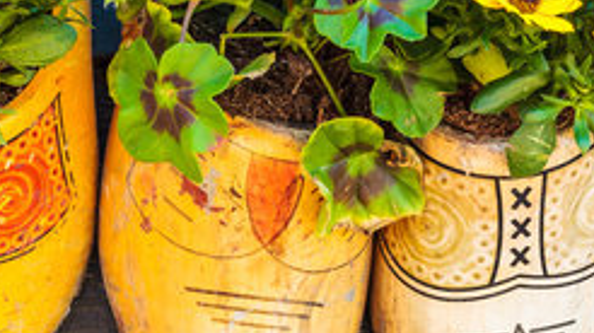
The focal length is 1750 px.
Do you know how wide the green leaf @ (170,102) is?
2.2in
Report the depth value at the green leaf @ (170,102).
26.2in
